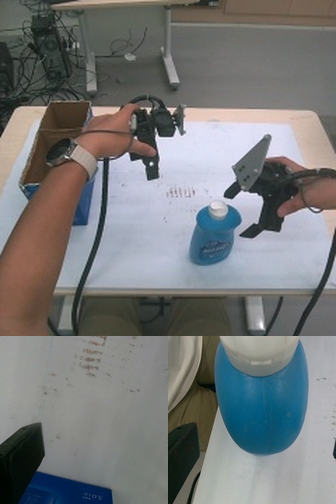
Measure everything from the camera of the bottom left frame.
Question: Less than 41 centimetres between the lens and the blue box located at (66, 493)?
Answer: yes

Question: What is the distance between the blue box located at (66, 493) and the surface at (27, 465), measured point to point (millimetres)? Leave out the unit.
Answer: 196

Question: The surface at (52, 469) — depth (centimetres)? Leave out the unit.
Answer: 28.1

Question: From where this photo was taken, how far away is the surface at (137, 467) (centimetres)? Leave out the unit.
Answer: 26.5

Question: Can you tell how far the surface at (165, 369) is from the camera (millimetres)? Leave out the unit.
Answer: 222

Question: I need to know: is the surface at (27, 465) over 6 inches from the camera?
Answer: no

